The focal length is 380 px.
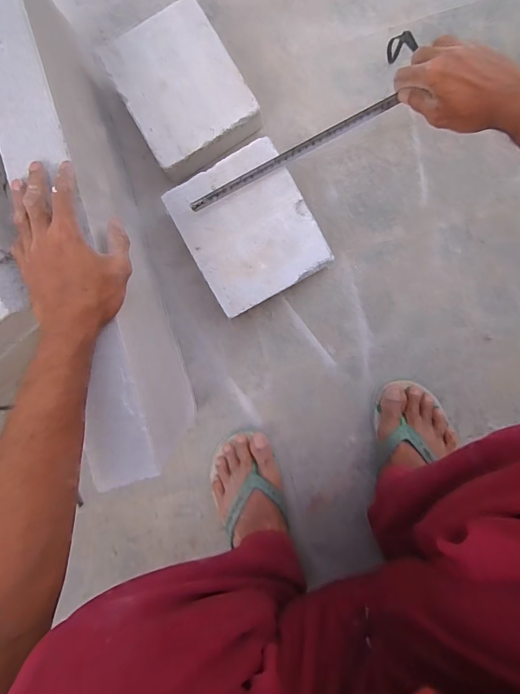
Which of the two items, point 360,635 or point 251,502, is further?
point 251,502

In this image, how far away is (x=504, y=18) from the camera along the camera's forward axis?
48.6 centimetres

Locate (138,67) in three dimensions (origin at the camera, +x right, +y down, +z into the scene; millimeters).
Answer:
(-166, -381, 453)

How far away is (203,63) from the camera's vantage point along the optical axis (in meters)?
0.449

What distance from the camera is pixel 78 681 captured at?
20.8 cm

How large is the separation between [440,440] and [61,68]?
68.8 cm

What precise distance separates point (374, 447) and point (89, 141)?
0.575 metres

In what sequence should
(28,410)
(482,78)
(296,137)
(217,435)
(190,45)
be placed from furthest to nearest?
(217,435) > (296,137) > (190,45) > (482,78) > (28,410)

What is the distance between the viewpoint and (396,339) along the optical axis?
0.571m

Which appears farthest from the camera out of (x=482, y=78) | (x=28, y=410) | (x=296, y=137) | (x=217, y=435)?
(x=217, y=435)

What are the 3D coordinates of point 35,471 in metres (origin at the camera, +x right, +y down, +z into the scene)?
(-0.178, 0.095, 0.311)

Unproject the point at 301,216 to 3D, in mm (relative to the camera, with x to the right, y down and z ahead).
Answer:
(54, -174, 477)

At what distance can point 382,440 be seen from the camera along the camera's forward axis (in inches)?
22.75

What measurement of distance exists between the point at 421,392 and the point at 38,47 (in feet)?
2.097

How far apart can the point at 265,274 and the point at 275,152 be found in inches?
6.44

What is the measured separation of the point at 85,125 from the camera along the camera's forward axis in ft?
1.397

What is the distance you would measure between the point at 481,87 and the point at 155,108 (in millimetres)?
389

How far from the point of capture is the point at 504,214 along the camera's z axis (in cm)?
54.1

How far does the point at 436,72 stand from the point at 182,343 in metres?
0.469

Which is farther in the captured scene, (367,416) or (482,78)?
(367,416)

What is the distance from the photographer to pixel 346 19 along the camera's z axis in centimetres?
49.4

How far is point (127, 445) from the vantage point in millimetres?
409

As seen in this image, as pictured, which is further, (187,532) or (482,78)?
(187,532)
